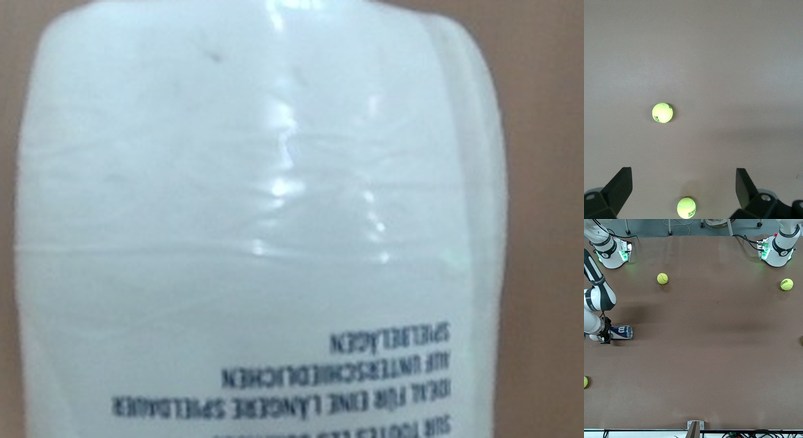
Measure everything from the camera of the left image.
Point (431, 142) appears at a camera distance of 10 cm.
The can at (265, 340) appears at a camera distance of 9 cm.
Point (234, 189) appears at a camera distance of 9 cm.
